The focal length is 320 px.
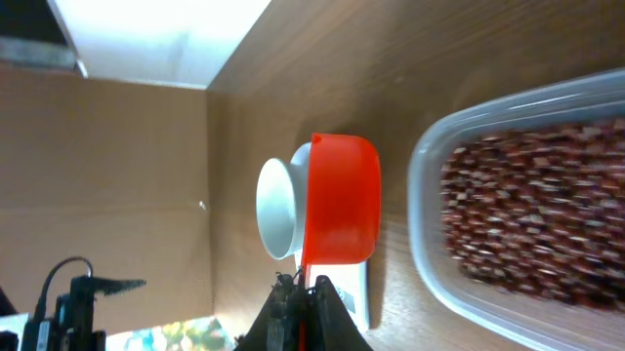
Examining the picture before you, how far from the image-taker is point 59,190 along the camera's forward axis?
36.79 inches

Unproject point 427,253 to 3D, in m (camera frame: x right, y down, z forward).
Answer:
(0.074, 0.050, 0.198)

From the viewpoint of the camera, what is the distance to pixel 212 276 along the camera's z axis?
1.139 m

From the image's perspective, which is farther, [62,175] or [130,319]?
[130,319]

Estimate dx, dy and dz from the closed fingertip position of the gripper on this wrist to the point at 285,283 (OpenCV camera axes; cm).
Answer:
(-0.6, -0.5, -0.9)

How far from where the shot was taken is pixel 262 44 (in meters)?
0.656

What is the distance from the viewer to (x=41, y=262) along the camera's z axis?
913mm

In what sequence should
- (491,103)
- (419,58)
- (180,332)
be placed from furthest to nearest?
1. (180,332)
2. (419,58)
3. (491,103)

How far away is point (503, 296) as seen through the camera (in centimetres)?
17.1

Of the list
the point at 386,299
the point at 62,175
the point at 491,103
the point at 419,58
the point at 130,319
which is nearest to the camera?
the point at 491,103

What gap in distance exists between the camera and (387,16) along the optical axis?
12.95 inches

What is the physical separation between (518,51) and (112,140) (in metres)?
1.095

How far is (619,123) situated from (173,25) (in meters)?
0.779

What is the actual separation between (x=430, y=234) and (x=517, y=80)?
124 millimetres

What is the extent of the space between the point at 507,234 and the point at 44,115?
1.182 meters

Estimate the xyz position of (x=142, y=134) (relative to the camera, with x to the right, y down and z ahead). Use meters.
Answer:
(-0.550, -0.134, 1.034)

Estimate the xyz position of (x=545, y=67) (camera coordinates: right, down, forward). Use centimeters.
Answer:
(15.2, -6.9, 20.2)

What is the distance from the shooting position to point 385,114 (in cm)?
33.4

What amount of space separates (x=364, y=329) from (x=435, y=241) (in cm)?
20.0

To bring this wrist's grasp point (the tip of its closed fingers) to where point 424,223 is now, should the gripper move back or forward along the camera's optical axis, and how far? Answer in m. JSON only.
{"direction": "forward", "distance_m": 0.107}

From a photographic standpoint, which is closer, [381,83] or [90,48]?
[381,83]

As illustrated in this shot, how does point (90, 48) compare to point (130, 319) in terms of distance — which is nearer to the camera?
point (90, 48)

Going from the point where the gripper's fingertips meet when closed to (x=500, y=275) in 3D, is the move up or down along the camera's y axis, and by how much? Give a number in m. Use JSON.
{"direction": "down", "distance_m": 0.021}

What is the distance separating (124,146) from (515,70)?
1082 millimetres

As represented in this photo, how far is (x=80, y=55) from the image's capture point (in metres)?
0.828

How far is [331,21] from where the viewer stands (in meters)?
0.422

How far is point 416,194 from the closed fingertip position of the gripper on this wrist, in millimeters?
130
